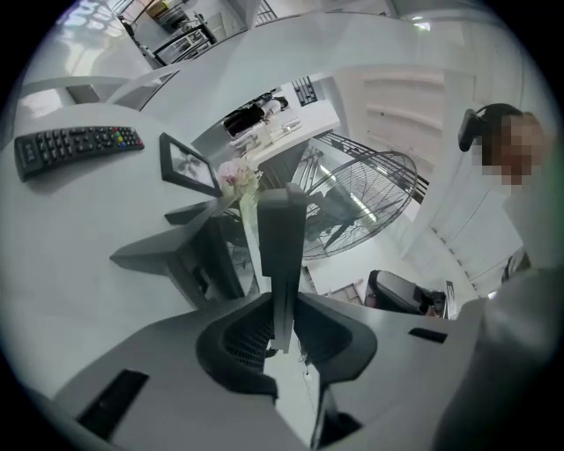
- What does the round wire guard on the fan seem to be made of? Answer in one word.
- Metal
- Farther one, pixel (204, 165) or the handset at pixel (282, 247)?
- Pixel (204, 165).
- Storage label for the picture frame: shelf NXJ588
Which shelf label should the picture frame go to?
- The picture frame should go to shelf NXJ588.
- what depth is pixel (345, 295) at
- Around 2.61 m.
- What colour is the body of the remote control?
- Black
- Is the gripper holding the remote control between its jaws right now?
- No, the remote control is lying away from the gripper's jaws.
